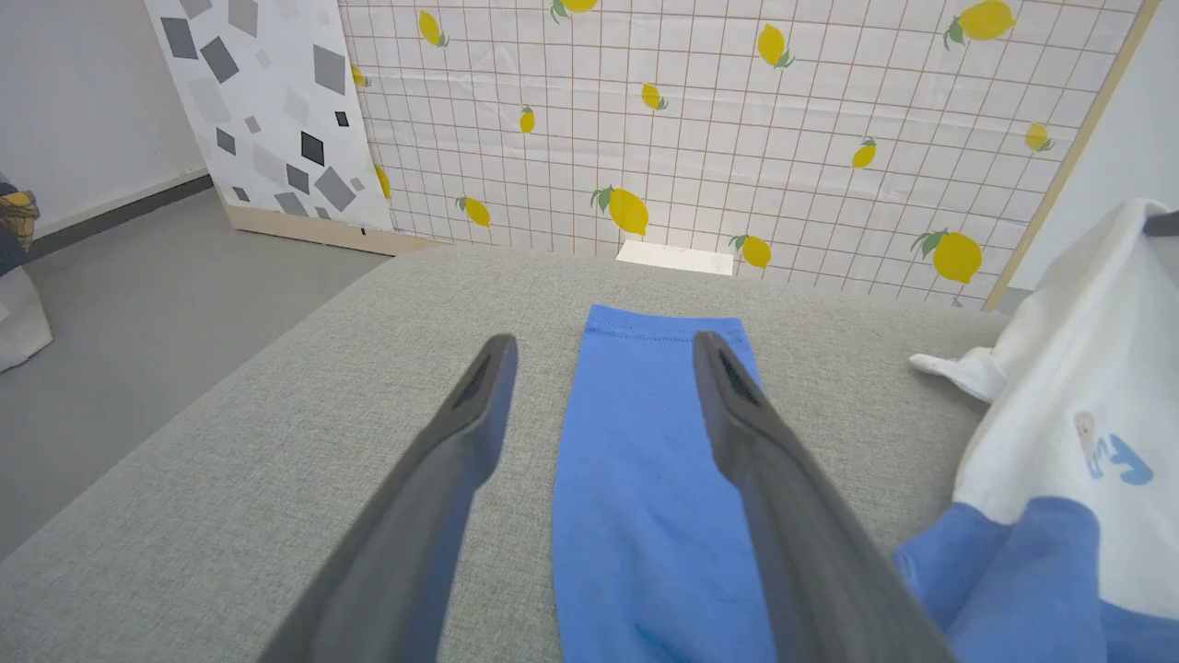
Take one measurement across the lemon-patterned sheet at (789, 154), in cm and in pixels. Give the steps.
True size ~ 125.9 cm
Edges: (372, 154), (1065, 154)
Size in pixels = 1065 - 372 = 693 px
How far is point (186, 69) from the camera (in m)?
1.005
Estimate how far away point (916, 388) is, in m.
0.266
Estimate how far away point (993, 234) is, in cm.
74.2
